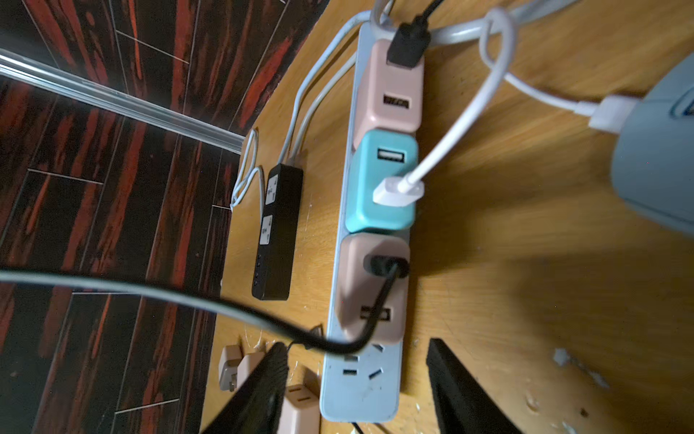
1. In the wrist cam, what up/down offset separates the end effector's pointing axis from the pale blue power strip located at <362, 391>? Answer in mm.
Down: 54 millimeters
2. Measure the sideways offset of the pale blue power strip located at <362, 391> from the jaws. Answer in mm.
Right: 6 millimeters
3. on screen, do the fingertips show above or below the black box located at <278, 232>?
Below
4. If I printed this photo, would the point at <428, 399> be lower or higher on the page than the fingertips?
Lower
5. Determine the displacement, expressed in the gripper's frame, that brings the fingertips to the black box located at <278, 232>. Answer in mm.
Left: 89 millimeters, down: 59 millimeters and forward: 188 millimeters
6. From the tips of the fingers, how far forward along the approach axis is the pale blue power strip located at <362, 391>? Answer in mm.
17 millimeters
